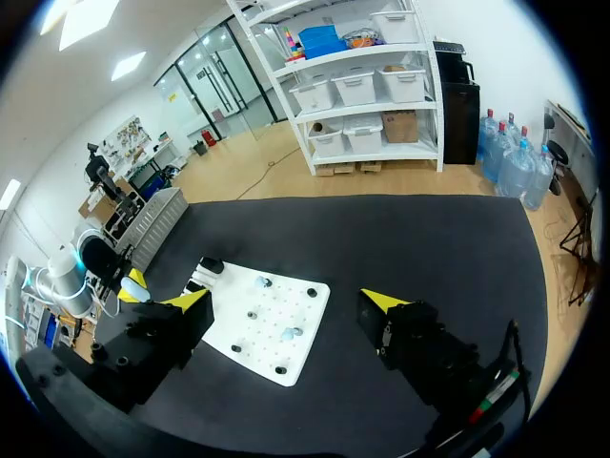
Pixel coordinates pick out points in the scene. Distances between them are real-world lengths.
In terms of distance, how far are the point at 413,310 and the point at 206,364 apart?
1.106 ft

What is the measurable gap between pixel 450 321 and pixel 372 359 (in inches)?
4.38

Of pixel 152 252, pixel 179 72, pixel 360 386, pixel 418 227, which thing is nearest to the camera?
pixel 360 386

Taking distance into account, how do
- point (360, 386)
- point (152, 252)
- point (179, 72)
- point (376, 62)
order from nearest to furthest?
point (360, 386) → point (152, 252) → point (376, 62) → point (179, 72)

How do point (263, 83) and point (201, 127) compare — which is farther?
point (201, 127)

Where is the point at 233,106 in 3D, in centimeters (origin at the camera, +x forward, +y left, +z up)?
(337.0, 115.0, 227.8)

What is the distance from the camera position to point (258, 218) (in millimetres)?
455

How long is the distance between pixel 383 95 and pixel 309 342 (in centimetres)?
154.7

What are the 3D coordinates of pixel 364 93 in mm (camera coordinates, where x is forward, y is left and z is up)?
(1100, -486, 869)

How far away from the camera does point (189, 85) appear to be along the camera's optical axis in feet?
9.940

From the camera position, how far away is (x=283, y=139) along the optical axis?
8.875 feet

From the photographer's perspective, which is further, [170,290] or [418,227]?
[170,290]

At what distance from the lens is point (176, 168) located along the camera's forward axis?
3.578 meters

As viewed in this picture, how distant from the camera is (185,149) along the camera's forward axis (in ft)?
13.243

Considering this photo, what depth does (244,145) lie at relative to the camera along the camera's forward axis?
3166mm

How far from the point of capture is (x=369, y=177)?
153.2cm

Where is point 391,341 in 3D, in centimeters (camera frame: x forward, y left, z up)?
(6.7, -4.2, -5.0)

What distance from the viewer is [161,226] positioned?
56.7cm

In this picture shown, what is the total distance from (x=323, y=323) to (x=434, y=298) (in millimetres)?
155

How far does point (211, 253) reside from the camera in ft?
1.441

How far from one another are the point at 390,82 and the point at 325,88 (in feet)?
1.505

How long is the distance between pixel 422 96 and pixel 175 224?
1509mm

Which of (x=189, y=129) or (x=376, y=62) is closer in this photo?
(x=376, y=62)
